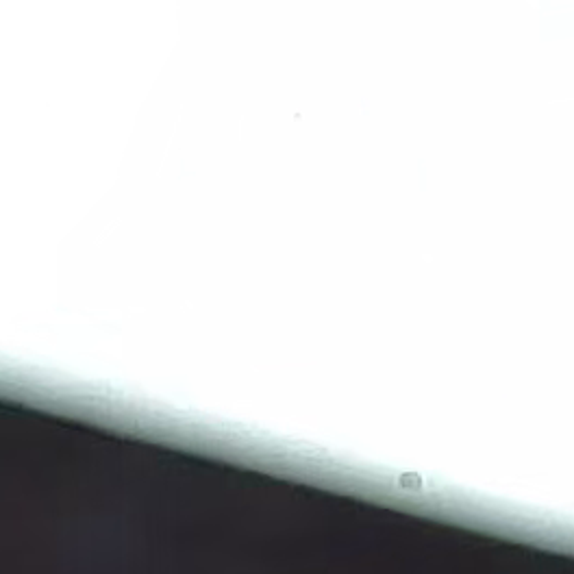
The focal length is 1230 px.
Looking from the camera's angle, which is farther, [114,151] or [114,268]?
[114,151]

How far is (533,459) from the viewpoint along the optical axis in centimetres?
85.5

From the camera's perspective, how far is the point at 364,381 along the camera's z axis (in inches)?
35.33

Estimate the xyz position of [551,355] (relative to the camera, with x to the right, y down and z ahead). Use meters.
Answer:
(0.192, 0.050, 0.888)

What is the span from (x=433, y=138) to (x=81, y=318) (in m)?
0.34

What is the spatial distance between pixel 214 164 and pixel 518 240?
25.4cm

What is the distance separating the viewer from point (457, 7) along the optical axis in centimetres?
114.1

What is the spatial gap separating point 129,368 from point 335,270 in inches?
6.82

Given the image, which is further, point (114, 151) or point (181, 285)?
point (114, 151)

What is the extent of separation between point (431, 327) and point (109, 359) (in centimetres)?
23.6

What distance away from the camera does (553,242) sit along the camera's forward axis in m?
0.95

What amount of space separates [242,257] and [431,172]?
0.591 feet

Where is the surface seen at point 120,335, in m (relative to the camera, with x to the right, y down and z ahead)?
(-0.117, 0.034, 0.892)

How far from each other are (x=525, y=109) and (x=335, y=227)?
217mm

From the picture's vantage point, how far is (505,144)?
1.02 meters

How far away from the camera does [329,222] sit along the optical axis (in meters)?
0.96

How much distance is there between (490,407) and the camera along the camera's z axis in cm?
87.9

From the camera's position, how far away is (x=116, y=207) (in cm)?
96.2

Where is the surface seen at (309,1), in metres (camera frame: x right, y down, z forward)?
(0.022, -0.273, 1.167)

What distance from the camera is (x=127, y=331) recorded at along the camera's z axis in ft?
2.94

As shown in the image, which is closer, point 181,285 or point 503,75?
point 181,285
